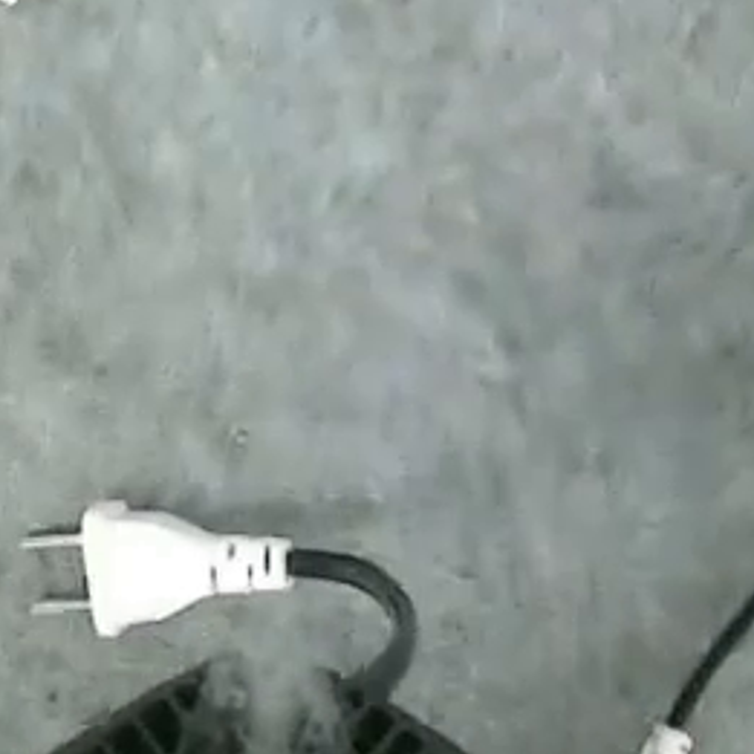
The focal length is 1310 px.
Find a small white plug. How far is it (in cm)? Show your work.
Location: (151, 564)
Opposite edges: (145, 511), (173, 614)
Size in pixels = √((173 - 145)² + (614 - 511)²) = 107 px
Physical size ≈ 2.1 cm
Distance from the camera = focal length · physical size / size in pixels = 1310 · 2.1 / 107 = 25.7 cm
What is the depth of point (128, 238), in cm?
24.7
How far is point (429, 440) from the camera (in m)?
0.27
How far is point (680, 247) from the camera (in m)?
0.27
